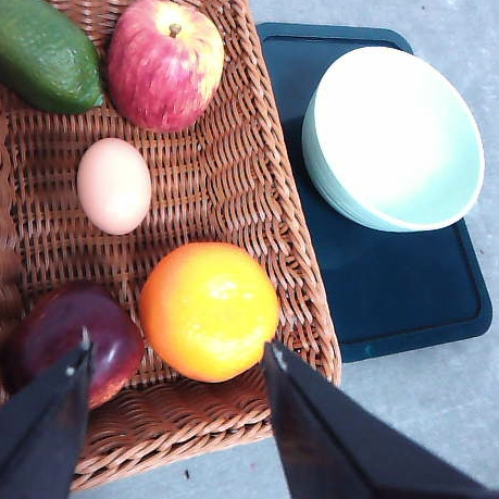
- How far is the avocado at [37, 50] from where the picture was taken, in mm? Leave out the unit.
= 275
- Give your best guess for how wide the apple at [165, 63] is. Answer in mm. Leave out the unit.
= 69
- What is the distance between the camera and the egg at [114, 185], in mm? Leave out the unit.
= 280
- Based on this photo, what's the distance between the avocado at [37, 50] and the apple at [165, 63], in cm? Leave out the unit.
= 7
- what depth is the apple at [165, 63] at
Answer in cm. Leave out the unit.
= 28
